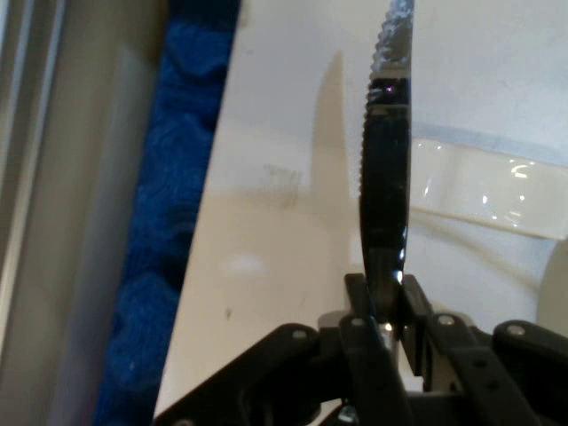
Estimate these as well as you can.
The z-distance from the camera to the blade located at (387, 177) is 15.9cm.
The z-distance from the camera to pixel (87, 291) is 63.1cm.
The z-distance from the camera to pixel (30, 161) is 32.9cm.
The z-distance from the camera to pixel (239, 179) is 26.5cm.
The z-distance from the camera to pixel (357, 174) is 25.6cm.
